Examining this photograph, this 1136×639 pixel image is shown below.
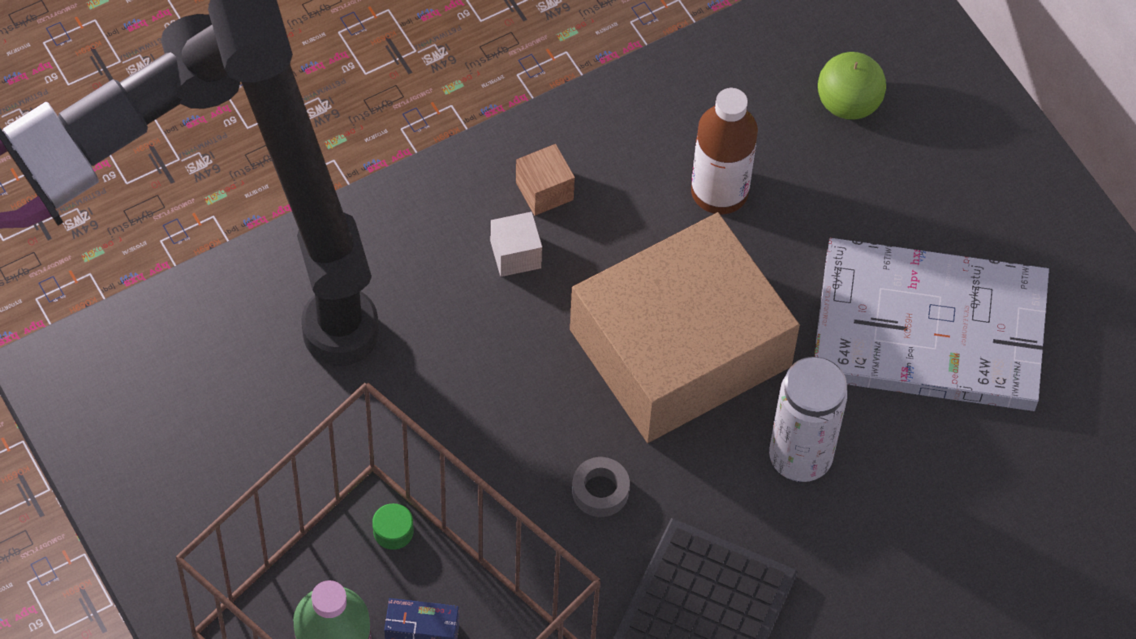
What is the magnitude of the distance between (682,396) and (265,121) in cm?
53.1

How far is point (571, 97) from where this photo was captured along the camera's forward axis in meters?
3.087

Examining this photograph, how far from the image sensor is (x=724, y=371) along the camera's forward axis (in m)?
2.857

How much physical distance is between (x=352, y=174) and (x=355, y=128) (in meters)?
0.076

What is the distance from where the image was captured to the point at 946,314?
2949 millimetres

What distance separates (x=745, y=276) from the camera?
9.479 feet

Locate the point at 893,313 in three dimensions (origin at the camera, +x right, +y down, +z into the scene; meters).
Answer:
(0.321, -0.006, 2.948)

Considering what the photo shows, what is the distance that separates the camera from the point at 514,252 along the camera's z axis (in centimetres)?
294.7

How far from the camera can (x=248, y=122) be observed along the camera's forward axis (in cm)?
417.4

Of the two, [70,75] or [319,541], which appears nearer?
[319,541]

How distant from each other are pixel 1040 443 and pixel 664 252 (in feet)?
1.344

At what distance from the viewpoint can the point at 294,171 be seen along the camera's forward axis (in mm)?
2624

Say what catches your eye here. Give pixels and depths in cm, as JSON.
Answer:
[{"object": "book", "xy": [933, 323], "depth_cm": 294.3}, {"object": "box", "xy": [421, 620], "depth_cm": 275.1}]

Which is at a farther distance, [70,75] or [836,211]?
[70,75]

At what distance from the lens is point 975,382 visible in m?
2.913

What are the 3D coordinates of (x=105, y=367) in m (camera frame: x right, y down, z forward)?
(-0.452, 0.047, 2.921)

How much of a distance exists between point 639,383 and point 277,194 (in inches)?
54.78
